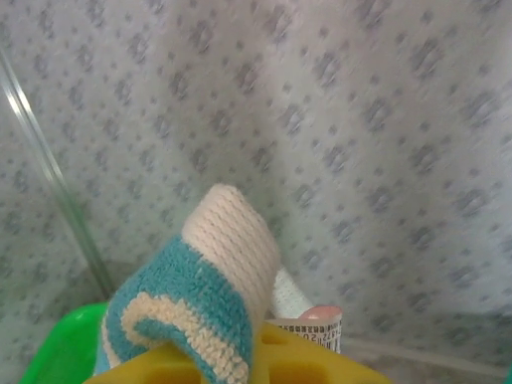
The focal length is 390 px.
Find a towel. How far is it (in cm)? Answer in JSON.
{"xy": [209, 294], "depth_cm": 6.7}
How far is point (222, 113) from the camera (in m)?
0.604
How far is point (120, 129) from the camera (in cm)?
71.0
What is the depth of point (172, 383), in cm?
7.2
